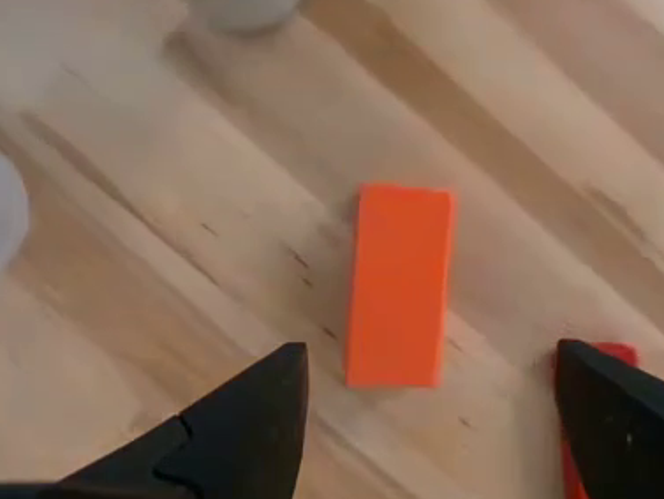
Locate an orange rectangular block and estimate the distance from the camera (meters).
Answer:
(400, 283), 0.174 meters

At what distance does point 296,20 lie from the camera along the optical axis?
0.20 m

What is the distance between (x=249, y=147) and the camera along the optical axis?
7.88 inches

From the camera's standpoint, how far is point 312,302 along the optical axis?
200mm

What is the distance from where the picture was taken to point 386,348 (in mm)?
175

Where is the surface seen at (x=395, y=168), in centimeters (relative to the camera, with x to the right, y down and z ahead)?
(2.2, -2.8, 19.7)

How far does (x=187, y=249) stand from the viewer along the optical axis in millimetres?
203

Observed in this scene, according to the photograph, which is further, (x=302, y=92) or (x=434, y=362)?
(x=302, y=92)

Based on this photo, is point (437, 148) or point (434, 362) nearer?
point (434, 362)

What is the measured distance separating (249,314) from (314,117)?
72 millimetres

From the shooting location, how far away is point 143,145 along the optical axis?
0.665ft

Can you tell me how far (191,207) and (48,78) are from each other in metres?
0.07

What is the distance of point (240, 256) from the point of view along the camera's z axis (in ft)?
0.66

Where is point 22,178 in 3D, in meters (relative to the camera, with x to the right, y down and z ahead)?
(-0.106, -0.024, 0.206)

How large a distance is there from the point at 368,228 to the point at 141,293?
0.281ft

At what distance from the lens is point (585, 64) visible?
0.625 ft

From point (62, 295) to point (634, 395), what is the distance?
0.619ft
